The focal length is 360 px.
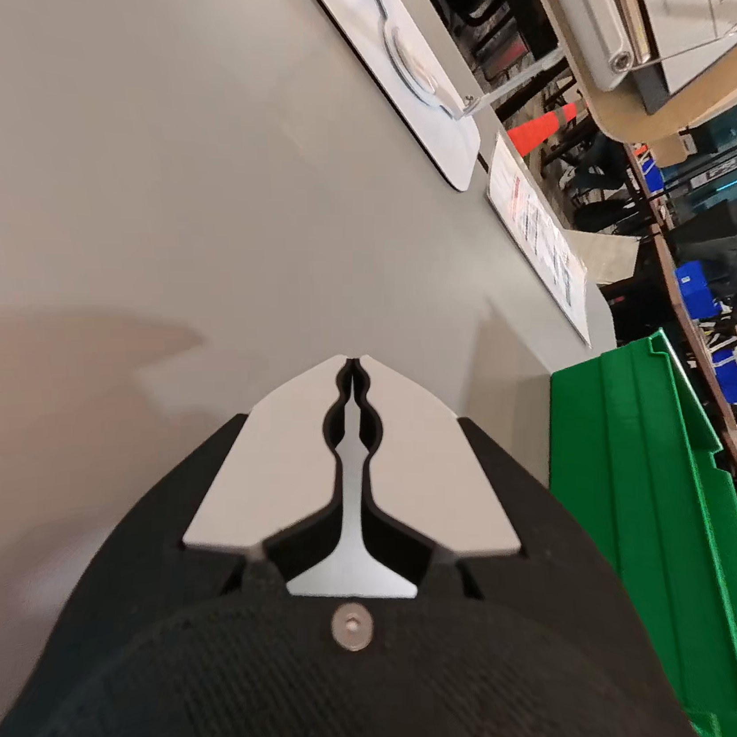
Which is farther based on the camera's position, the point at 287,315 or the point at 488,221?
the point at 488,221

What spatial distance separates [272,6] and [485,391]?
30.8cm

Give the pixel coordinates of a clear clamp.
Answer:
[397, 58]

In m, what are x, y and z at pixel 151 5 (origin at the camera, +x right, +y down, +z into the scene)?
(-0.106, -0.175, 0.175)

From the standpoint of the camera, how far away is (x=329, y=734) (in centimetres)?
3.9

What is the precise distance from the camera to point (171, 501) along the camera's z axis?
0.070 meters

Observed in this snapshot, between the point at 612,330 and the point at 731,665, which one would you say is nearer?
the point at 731,665

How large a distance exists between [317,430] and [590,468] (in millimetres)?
304

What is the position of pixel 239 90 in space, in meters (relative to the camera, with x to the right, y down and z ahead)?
(-0.073, -0.153, 0.200)

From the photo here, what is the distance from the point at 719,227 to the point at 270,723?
3.503 m

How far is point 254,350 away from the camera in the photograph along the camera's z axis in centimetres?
16.1

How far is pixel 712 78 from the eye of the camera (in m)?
0.271

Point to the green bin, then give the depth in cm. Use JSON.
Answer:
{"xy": [647, 530], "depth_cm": 25.1}

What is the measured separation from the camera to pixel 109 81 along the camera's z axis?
0.149 m

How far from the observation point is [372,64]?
31.2 cm

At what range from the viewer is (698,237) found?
2543 millimetres

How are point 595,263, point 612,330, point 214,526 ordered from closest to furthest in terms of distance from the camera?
point 214,526, point 612,330, point 595,263

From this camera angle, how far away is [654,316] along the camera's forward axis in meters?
2.201

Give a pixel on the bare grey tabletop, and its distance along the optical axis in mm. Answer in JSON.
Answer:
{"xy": [159, 185], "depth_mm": 151}

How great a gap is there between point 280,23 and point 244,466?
30.2 cm
